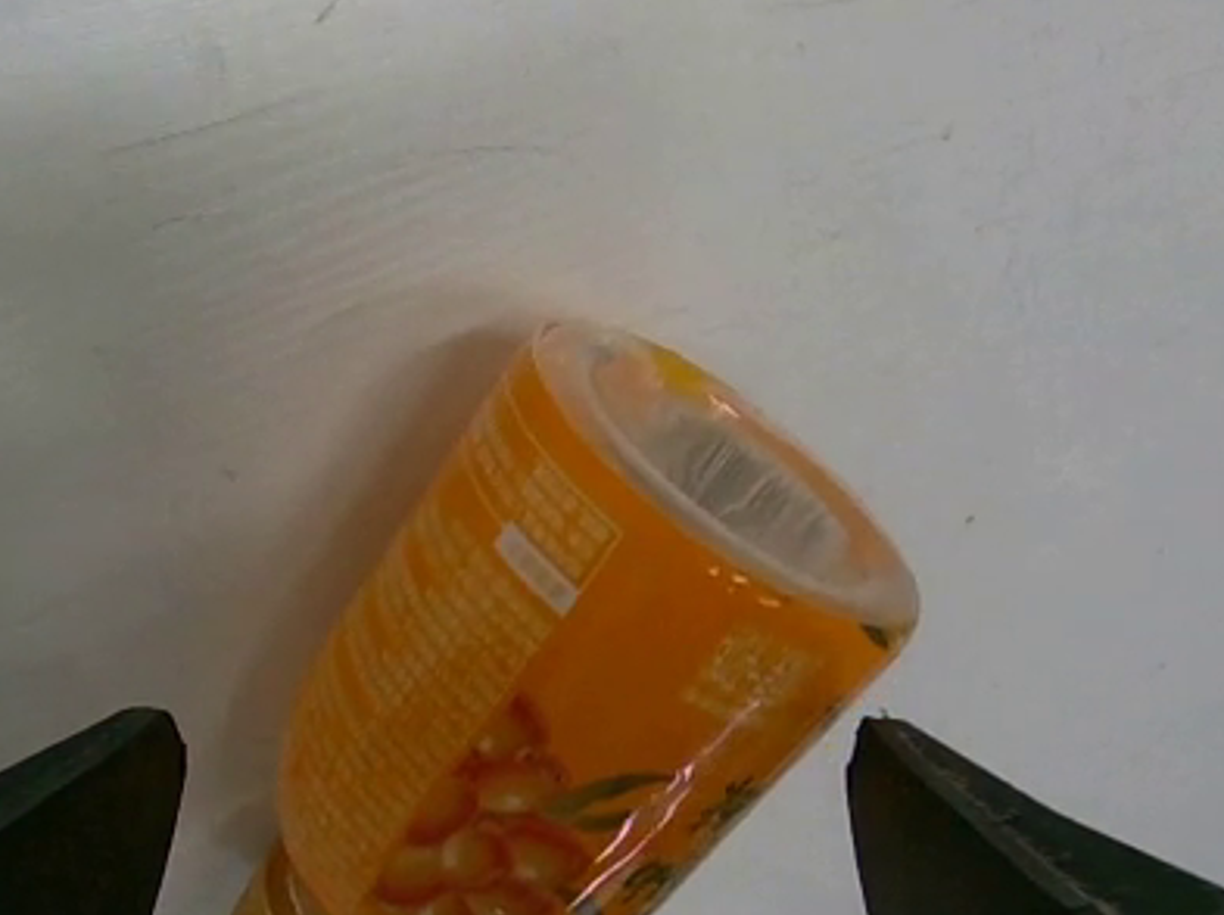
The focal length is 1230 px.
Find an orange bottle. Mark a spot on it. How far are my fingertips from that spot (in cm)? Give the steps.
Where the fingertips would meet: pixel (508, 744), depth ≈ 14.9 cm
Orange bottle: pixel (571, 683), depth ≈ 14.1 cm
Ahead = object depth − fingertip depth = 14.1 − 14.9 = -0.8 cm
Right of the fingertips ≈ 0.8 cm
Down from the fingertips ≈ -0.8 cm
Distance = √(ahead² + right² + down²) = √((-0.8)² + 0.8² + (-0.8)²) = 1.4 cm
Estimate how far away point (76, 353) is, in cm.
16.2
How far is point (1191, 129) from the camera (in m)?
0.22
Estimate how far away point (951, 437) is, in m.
0.23
